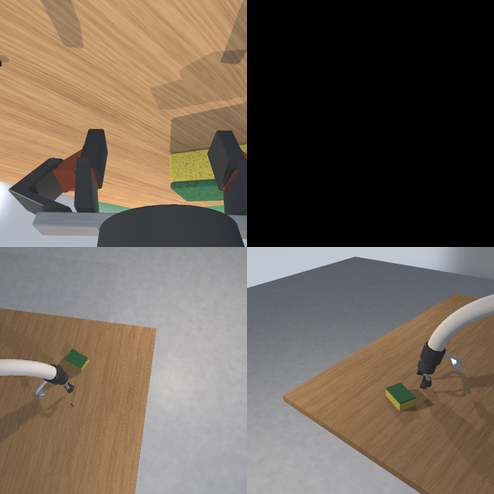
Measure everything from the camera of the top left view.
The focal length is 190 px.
<question>Tell me how far it is between the sponge near (200, 173) and the surface at (66, 63).</question>
<answer>14.3 cm</answer>
<question>Tell me how far it is between the surface at (92, 93) and the surface at (234, 97).</question>
<answer>9.3 cm</answer>
<question>Tell me how far it is between the surface at (194, 14) and the surface at (141, 110).</question>
<answer>7.3 cm</answer>
<question>Tell me how far it is between the surface at (33, 166) and the surface at (87, 107).</question>
<answer>18.3 cm</answer>
<question>distance from camera to the sponge near (200, 173)?</question>
<answer>16.9 cm</answer>
